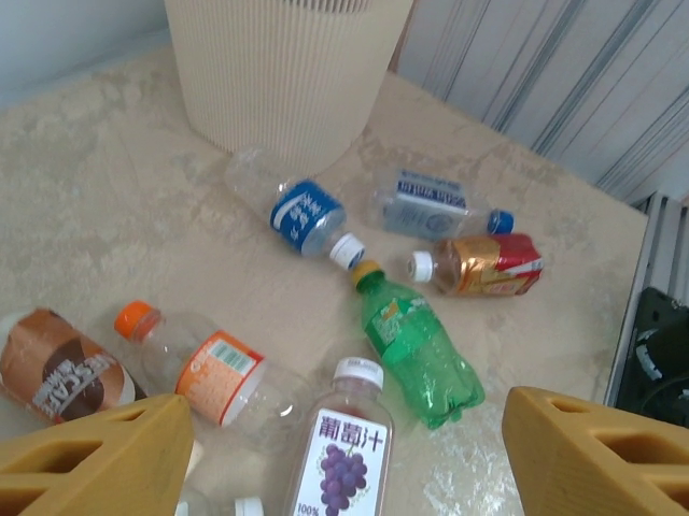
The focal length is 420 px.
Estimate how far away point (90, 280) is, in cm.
37.4
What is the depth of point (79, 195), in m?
0.424
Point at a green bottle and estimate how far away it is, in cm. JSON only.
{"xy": [441, 386], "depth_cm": 31.7}
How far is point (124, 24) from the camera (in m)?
0.633
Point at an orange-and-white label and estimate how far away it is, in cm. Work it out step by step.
Pixel: (223, 362)
Edges: (195, 408), (237, 341)
Span in pixels = sqrt((237 - 195)^2 + (408 - 341)^2) = 79 px
Real span ≈ 5.4 cm
Distance = focal length * real span / span in pixels = 420 * 5.4 / 79 = 28.7 cm
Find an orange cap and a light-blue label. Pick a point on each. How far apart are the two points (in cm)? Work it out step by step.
Orange cap: pixel (137, 309), depth ≈ 32.3 cm
Light-blue label: pixel (307, 203), depth ≈ 39.3 cm
Gap across the image ≈ 15.5 cm
Depth gap = 39.3 - 32.3 = 7.0 cm
Distance = sqrt(gap across the image^2 + depth gap^2) = sqrt(15.5^2 + 7.0^2) = 17.0 cm
